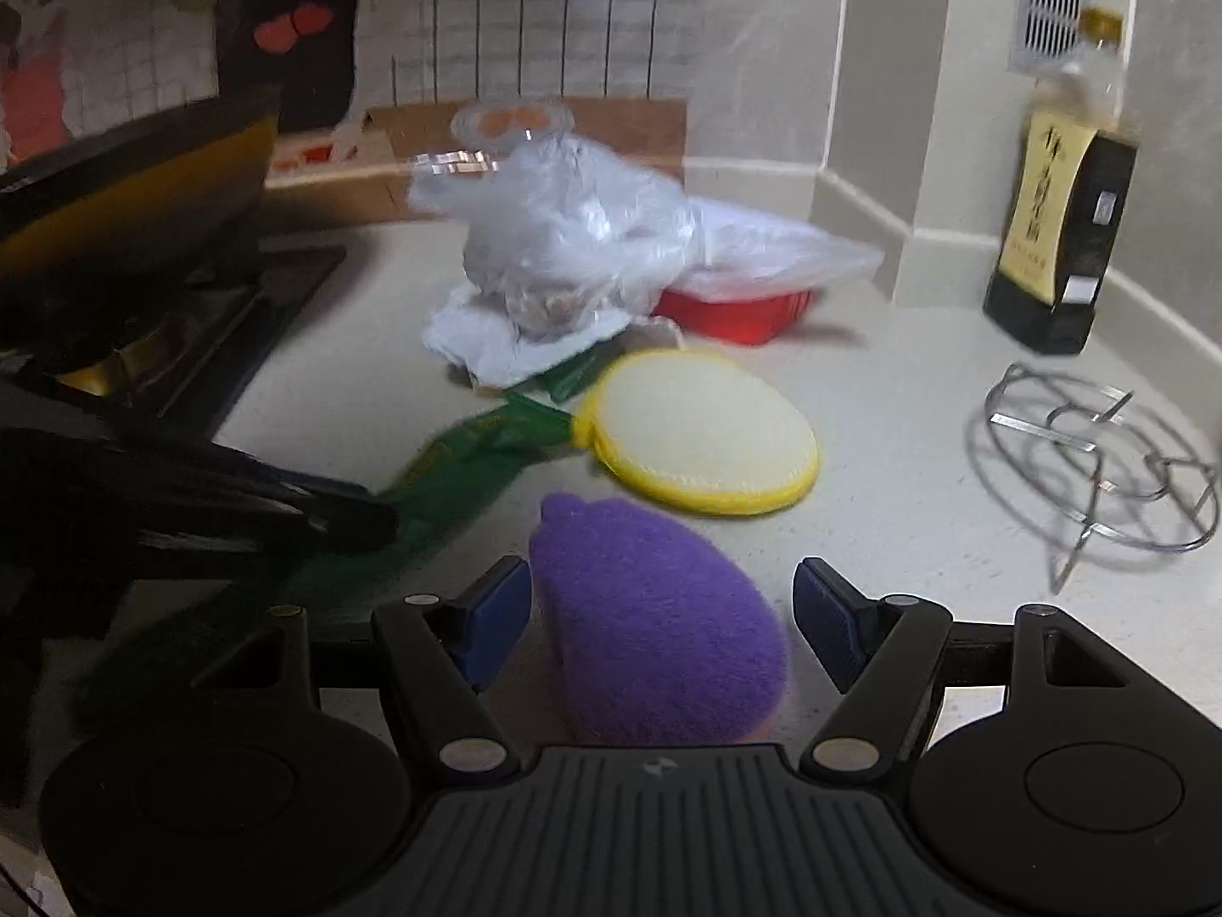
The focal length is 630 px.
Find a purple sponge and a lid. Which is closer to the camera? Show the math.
Purple sponge: at (669, 646), depth ≈ 17.7 cm
Lid: at (1102, 25), depth ≈ 29.9 cm
Comparison: 17.7 < 29.9
Closer to the camera: purple sponge
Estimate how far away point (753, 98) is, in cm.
56.5
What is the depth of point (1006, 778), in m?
0.048
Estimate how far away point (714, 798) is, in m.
0.050
